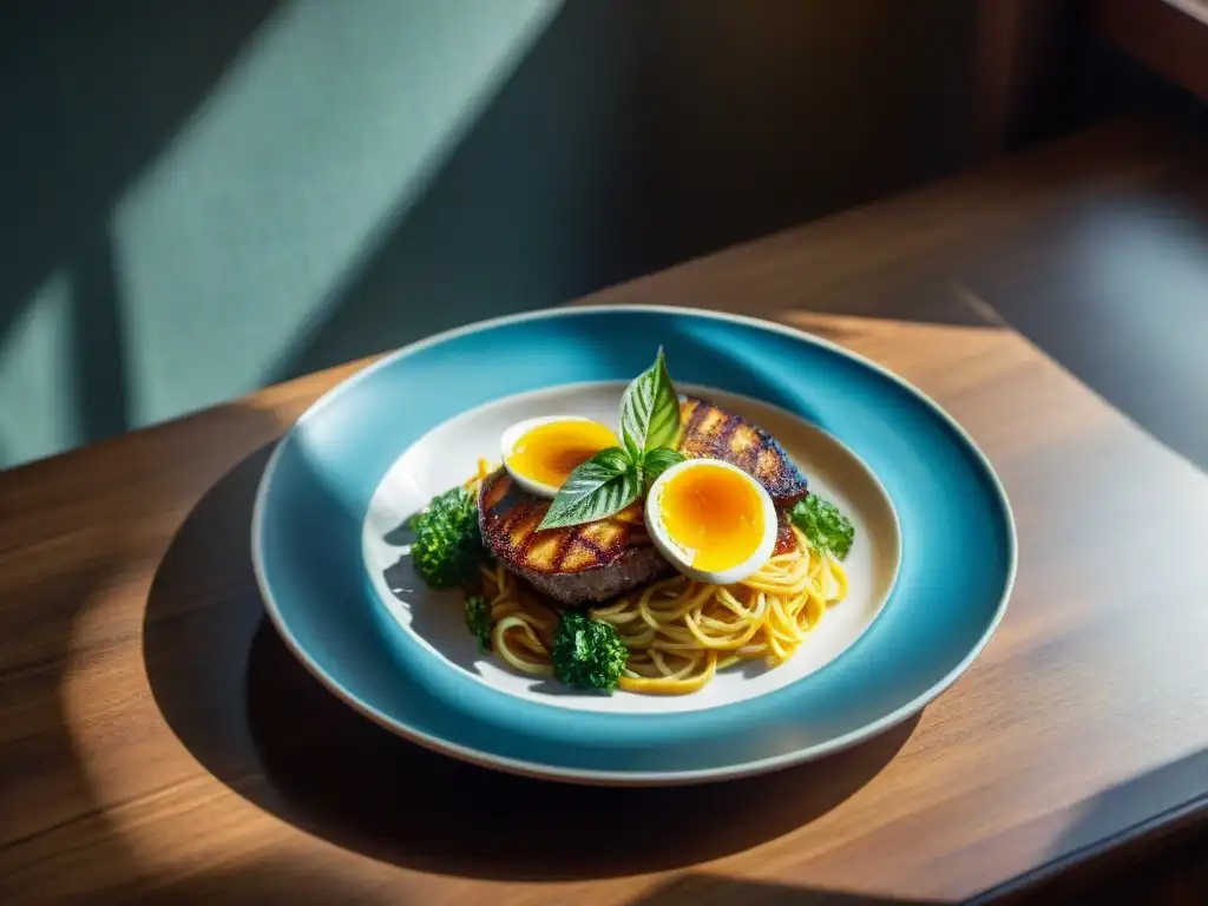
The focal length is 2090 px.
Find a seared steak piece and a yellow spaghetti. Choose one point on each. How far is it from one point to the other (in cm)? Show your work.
Seared steak piece: pixel (625, 533), depth ≈ 75.4 cm
Yellow spaghetti: pixel (677, 617), depth ≈ 76.2 cm
Offset across the image ≈ 3.6 cm
Depth offset = 76.2 − 75.4 = 0.8 cm
Straight-line distance = √(offset across the image² + depth offset²) = √(3.6² + 0.8²) = 3.7 cm
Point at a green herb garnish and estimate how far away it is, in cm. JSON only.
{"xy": [627, 458], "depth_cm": 76.0}
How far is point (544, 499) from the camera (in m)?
0.767
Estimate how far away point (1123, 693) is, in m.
0.728
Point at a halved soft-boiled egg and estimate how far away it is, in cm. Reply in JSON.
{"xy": [711, 520], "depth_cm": 75.2}
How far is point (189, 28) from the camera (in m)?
1.020
